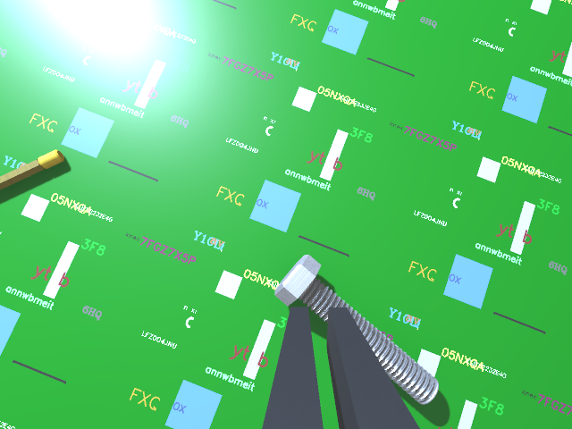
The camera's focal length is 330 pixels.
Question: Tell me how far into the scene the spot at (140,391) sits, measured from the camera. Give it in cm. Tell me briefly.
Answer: Depth: 22.8 centimetres.

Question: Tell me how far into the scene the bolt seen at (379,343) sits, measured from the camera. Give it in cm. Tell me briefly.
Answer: Depth: 21.3 centimetres.

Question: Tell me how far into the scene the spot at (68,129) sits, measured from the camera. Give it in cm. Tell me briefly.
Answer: Depth: 25.0 centimetres.

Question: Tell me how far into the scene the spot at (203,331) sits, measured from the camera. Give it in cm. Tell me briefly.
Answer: Depth: 23.4 centimetres.

